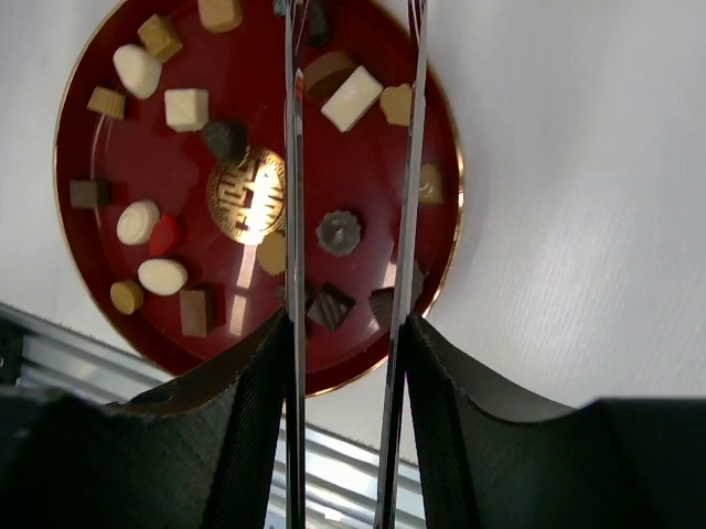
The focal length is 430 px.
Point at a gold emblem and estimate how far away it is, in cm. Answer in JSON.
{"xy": [246, 193], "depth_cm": 31.5}
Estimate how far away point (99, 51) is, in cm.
30.1
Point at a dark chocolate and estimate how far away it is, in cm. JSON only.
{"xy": [329, 311], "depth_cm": 30.2}
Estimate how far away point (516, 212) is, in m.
0.28
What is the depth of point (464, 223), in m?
0.29
